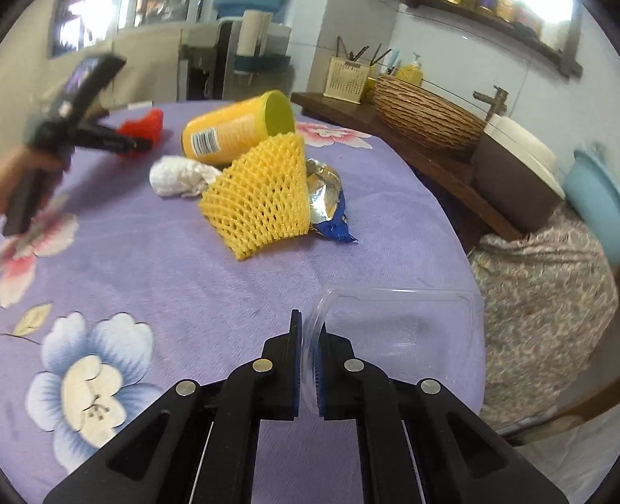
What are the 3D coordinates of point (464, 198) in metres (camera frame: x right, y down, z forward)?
(0.335, -0.116, 0.454)

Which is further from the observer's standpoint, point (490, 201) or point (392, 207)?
point (490, 201)

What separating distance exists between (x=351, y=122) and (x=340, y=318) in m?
0.600

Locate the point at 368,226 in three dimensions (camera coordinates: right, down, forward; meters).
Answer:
(0.056, -0.024, 0.232)

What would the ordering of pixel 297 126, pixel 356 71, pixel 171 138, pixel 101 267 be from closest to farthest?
pixel 101 267 < pixel 171 138 < pixel 297 126 < pixel 356 71

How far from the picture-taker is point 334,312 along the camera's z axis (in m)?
0.168

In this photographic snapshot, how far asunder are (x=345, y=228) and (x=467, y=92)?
2.942ft

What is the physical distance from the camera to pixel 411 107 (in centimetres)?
49.3

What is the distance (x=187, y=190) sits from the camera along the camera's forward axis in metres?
0.223

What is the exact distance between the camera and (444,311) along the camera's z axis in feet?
0.569

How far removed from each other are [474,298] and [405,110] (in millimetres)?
517

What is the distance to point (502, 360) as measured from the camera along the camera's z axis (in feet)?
1.489

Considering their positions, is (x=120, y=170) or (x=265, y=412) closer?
(x=265, y=412)

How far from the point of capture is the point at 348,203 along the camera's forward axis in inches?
9.84

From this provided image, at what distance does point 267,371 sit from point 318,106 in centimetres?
76.4

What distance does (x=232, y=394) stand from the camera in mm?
61

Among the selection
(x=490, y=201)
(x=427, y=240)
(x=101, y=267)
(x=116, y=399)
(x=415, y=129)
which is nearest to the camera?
(x=116, y=399)

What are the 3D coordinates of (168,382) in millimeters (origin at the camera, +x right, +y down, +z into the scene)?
(-87, 81, 120)

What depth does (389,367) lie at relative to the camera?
14.5 cm

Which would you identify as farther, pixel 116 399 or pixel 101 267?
pixel 101 267

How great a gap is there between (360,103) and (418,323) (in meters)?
0.852

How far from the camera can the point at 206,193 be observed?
20.1cm

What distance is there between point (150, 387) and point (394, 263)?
209 millimetres
